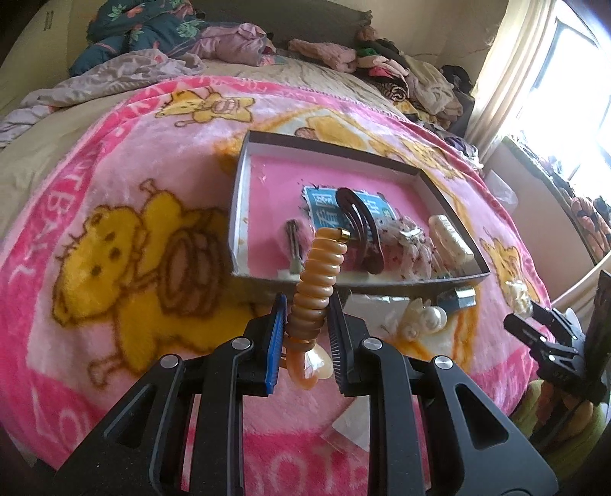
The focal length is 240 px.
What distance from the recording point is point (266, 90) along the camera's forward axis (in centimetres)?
54.4

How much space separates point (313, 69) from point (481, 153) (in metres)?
1.36

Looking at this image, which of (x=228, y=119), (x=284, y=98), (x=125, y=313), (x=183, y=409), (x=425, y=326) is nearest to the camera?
(x=183, y=409)

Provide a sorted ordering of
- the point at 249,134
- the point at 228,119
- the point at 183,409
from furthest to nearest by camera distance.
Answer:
the point at 228,119
the point at 249,134
the point at 183,409

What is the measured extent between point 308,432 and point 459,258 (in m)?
0.24

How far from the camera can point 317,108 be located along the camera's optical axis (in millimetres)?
533

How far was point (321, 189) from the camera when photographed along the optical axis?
0.975 feet

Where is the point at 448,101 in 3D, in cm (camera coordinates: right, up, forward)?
(110.1, 109.0, 131.6)

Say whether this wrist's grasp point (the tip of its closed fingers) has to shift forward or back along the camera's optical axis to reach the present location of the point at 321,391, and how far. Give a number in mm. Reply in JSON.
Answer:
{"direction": "forward", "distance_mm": 22}

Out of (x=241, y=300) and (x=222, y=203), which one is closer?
(x=241, y=300)

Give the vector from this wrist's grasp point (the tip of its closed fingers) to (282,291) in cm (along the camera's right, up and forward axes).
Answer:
(-1.5, 0.2, 3.1)

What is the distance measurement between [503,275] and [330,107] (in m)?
0.59

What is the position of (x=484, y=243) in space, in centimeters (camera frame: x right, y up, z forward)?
(33.5, 0.1, 34.8)

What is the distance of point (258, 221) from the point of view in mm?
234

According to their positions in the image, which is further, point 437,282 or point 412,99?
point 412,99

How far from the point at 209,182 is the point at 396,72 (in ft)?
5.51

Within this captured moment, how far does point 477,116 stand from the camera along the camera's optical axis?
1281mm

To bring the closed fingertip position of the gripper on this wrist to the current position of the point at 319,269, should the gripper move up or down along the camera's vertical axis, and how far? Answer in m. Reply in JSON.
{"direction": "up", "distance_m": 0.023}

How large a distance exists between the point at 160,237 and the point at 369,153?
0.31m

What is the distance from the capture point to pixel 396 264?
0.23m

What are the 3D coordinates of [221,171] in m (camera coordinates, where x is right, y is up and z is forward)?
(-0.103, 0.089, 0.270)

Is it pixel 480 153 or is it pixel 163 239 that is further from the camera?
pixel 480 153

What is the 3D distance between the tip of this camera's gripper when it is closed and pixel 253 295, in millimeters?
50

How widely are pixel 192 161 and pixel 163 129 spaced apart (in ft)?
0.42

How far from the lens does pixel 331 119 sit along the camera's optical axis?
0.50m

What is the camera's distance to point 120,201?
0.20m

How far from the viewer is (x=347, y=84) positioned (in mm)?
1010
